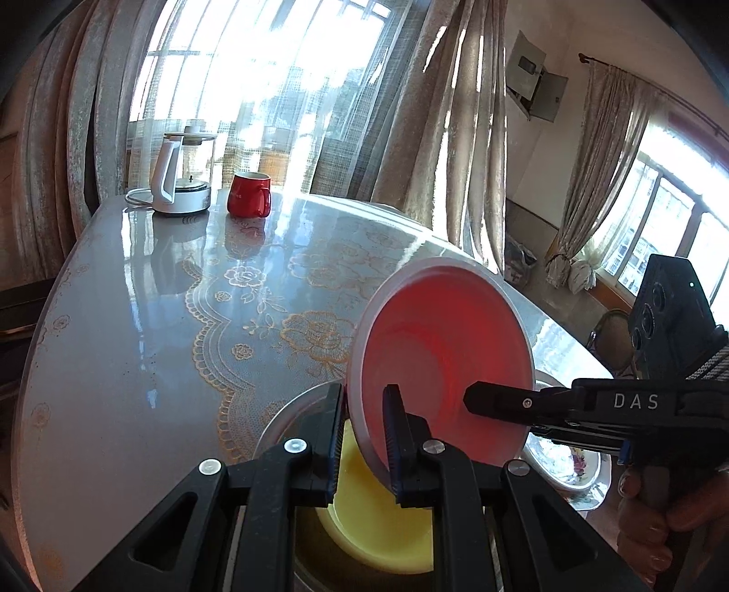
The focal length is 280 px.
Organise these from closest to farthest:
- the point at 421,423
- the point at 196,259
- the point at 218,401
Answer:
the point at 421,423 → the point at 218,401 → the point at 196,259

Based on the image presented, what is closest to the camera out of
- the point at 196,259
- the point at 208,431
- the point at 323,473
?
the point at 323,473

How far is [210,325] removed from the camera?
0.263 m

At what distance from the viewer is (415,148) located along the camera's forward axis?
103.7 centimetres

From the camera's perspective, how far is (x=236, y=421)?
194 millimetres

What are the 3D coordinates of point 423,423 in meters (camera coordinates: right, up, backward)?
(0.022, -0.039, -0.096)

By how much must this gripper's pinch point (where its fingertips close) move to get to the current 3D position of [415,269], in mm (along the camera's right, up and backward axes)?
(26, 58, 0)

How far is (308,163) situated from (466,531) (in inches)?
47.22

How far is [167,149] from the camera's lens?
32.9 centimetres

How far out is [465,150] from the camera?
1.002 meters

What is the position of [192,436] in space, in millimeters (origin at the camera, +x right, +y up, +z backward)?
(-127, -89, -167)

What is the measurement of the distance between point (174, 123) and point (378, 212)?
0.804 m

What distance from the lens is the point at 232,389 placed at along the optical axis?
21.6 cm

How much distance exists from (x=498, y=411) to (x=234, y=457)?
17.7 cm

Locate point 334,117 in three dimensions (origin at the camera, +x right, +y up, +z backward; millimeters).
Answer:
(-114, 830, -940)

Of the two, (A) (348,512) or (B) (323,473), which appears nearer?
(B) (323,473)

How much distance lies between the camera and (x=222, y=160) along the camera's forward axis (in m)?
0.838

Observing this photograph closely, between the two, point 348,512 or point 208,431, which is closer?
point 348,512

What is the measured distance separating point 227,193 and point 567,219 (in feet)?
7.620

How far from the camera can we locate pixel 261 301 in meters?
0.323

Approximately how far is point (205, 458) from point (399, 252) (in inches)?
21.85

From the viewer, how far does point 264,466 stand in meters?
0.068

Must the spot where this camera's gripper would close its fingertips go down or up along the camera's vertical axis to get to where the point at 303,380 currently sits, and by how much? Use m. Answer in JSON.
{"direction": "down", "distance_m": 0.024}

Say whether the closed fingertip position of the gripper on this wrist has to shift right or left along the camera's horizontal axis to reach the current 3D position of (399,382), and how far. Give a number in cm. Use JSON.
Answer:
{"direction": "right", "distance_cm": 2.2}

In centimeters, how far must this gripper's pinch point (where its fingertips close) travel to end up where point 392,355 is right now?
3.7

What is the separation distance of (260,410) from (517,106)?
2.469 meters

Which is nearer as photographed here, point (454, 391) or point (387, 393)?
point (387, 393)
